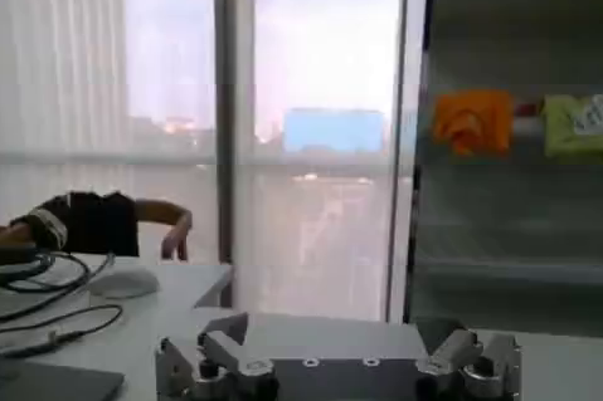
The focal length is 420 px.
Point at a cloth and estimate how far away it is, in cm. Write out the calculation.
Location: (473, 112)
Opposite edges: (434, 123), (511, 123)
Span in the image = 511 - 434 = 77 px
Actual span ~ 18.1 cm
Distance = focal length * actual span / span in the image = 420 * 18.1 / 77 = 98.7 cm
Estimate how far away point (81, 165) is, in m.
1.882
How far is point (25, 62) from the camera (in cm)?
183.3
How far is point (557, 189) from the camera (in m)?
1.361
